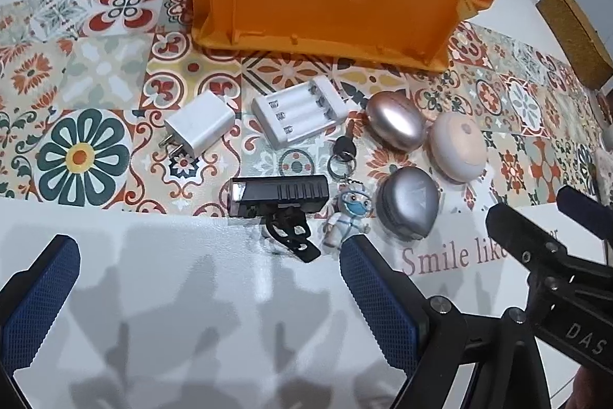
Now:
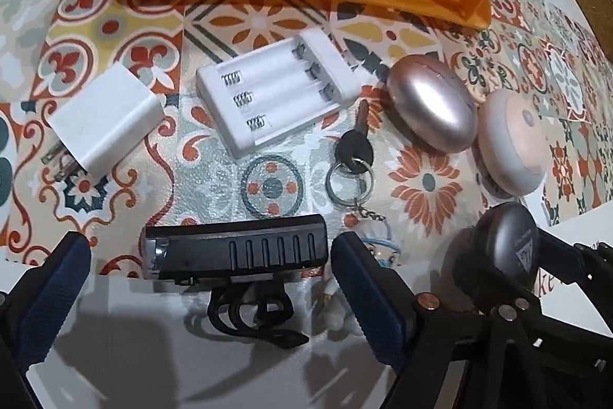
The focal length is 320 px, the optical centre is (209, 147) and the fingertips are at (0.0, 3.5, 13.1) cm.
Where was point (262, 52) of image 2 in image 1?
[291, 90]
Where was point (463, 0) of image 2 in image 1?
[426, 52]
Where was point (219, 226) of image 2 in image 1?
[272, 178]
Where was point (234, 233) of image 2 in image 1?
[280, 181]
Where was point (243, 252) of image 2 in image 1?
[285, 191]
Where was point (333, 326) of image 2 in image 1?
[335, 245]
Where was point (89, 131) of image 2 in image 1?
[194, 128]
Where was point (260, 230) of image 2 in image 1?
[293, 180]
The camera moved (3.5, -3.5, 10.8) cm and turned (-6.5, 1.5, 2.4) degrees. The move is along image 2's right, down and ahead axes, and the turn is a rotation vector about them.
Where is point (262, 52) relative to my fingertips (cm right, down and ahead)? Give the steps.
In image 1: (291, 90)
Lens distortion: too large to triangulate
Depth by eye ≈ 16.4 cm
Right of the camera ≈ 2.8 cm
Down from the camera ≈ -5.1 cm
Offset = (right, down, depth) - fingertips = (2.8, -5.1, 16.4) - (0.0, 3.5, 13.1) = (2.8, -8.6, 3.3) cm
Between the fingers? no
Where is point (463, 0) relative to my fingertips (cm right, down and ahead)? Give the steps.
In image 1: (426, 52)
Lens distortion: too large to triangulate
Depth by eye ≈ 16.3 cm
Right of the camera ≈ 19.0 cm
Down from the camera ≈ -11.0 cm
Offset = (right, down, depth) - fingertips = (19.0, -11.0, 16.3) - (0.0, 3.5, 13.1) = (19.0, -14.5, 3.2) cm
Between the fingers? no
